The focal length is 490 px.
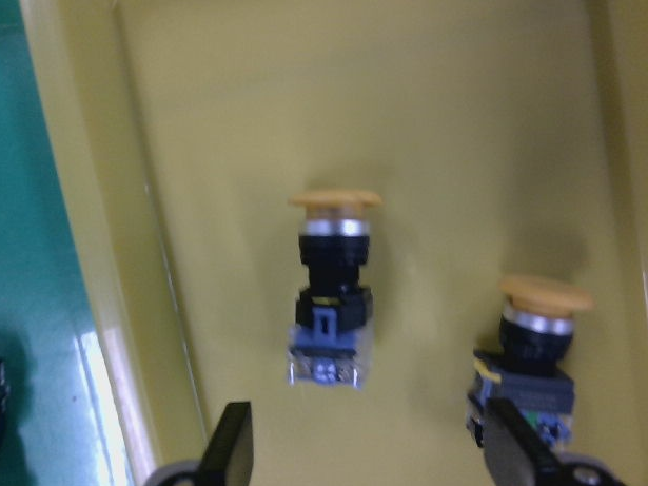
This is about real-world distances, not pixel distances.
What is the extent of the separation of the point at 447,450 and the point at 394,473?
0.028 meters

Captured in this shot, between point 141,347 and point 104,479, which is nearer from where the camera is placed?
point 141,347

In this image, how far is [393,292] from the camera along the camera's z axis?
0.228m

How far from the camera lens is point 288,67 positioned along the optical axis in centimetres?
21.9

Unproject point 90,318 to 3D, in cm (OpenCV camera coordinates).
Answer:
(-10.7, 3.5, 22.4)

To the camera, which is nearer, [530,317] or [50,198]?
[530,317]

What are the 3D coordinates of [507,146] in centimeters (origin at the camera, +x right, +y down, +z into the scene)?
(8.4, -4.5, 22.4)

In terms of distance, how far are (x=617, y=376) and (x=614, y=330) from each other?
0.023 m

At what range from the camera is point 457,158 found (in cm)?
22.4

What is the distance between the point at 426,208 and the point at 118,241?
5.26 inches

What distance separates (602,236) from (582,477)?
151 mm

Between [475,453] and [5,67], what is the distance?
0.913 ft

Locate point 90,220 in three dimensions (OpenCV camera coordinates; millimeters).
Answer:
(-91, -9, 193)

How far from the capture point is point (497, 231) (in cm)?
22.7

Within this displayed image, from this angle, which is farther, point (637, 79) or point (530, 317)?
point (637, 79)

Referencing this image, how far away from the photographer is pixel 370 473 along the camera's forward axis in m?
0.234

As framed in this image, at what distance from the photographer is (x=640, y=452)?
0.775 ft

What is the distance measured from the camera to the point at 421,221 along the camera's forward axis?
22.6 cm

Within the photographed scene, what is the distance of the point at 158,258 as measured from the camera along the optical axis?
0.220 meters

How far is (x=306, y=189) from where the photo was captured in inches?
8.79

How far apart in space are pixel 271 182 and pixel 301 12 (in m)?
0.077
